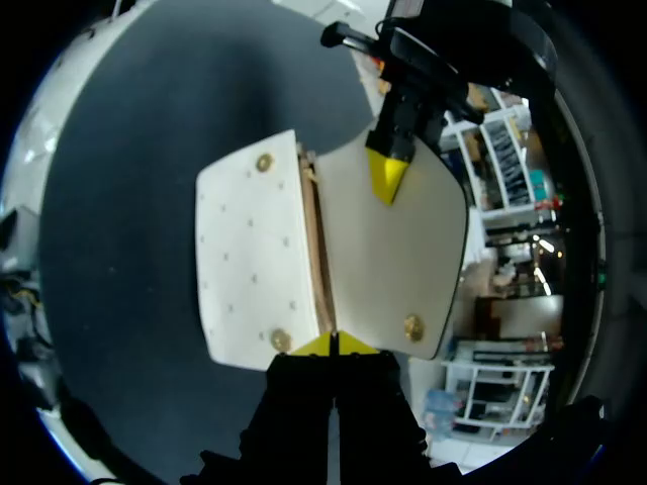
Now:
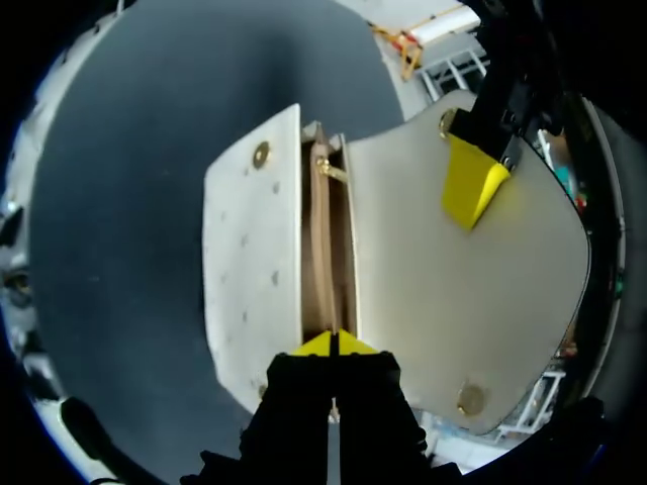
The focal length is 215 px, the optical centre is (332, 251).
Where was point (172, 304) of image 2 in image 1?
[168, 291]
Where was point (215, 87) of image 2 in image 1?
[206, 99]
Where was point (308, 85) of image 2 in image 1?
[287, 99]
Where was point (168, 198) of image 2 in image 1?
[166, 196]
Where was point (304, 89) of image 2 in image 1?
[283, 102]
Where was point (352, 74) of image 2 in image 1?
[326, 87]
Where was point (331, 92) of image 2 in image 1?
[306, 105]
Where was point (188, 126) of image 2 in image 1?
[183, 134]
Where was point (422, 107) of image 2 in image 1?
hidden
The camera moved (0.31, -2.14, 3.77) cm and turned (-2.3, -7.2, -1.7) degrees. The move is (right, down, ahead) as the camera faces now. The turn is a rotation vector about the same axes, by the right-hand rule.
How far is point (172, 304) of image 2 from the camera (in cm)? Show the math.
Match in image 1: (168, 291)
Lens distortion: too large to triangulate
Depth: about 16.4 cm
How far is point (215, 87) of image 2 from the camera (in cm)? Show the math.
Match in image 1: (206, 99)
Lens distortion: too large to triangulate
Depth: about 18.3 cm
